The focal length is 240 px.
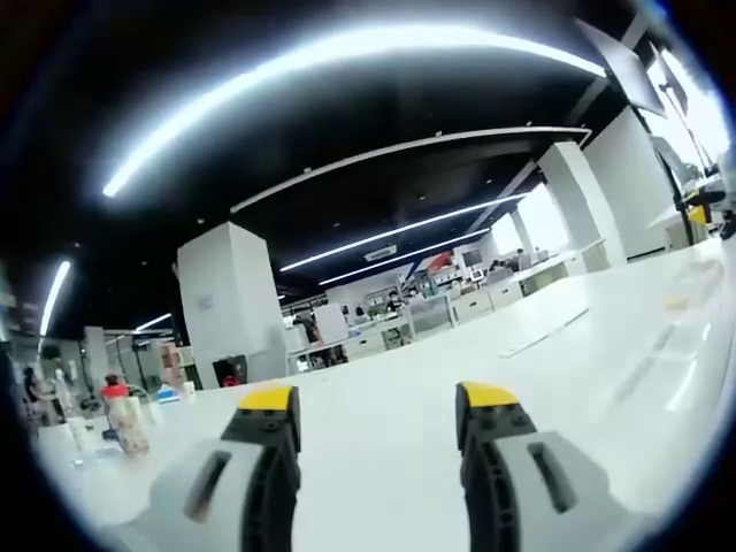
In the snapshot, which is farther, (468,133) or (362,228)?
(362,228)

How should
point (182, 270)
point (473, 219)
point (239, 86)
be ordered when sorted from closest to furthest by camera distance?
point (239, 86) → point (182, 270) → point (473, 219)

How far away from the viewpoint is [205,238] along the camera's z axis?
8.796 ft

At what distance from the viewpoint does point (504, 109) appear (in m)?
2.281

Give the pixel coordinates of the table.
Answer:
[690, 293]

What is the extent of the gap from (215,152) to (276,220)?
63.18 inches

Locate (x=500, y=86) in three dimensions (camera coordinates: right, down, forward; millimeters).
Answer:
(1475, -2182, 1890)

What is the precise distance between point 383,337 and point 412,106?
2.442 metres

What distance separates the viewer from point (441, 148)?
114.34 inches

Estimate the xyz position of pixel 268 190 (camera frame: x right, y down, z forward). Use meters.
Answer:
(-1.263, -1.007, 2.592)

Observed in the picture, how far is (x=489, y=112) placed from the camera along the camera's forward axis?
2313 millimetres

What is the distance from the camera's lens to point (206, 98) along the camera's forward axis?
1.182 metres

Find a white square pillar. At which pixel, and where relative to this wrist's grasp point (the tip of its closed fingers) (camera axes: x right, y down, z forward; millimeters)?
(230, 305), offset (-1707, 317, 2393)

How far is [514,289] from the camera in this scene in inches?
91.82

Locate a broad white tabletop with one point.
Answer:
(552, 380)

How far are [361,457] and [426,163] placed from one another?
351.0 cm

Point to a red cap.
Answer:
(115, 391)

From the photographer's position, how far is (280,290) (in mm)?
4849

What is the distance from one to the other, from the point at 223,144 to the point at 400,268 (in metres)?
3.868

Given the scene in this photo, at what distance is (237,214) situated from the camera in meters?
2.826

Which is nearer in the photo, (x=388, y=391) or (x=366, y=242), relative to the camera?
(x=388, y=391)
